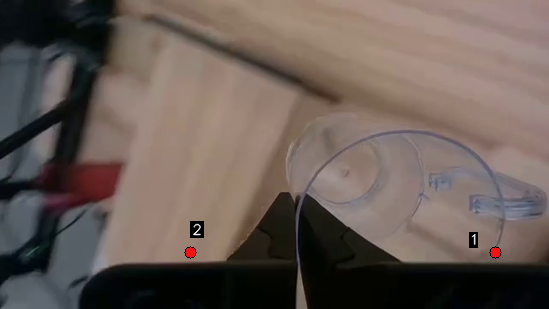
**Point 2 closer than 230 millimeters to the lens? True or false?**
False.

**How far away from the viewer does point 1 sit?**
About 334 millimeters.

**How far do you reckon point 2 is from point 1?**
About 378 millimeters.

